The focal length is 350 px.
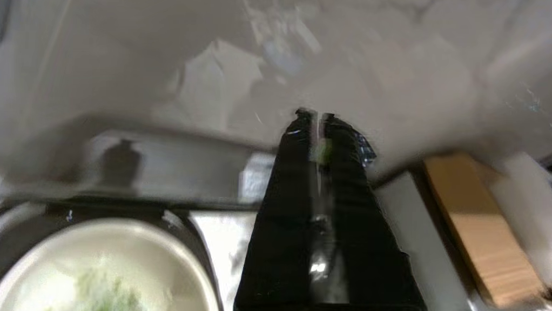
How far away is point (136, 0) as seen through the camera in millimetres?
335

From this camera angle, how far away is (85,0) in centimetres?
32.1

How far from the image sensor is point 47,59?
1.158 ft

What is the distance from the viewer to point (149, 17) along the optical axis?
35.0 centimetres

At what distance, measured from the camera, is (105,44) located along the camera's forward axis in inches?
14.13

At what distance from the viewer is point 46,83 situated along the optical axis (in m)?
0.37

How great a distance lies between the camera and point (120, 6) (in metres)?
0.34

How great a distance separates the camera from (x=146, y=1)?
33.9 centimetres
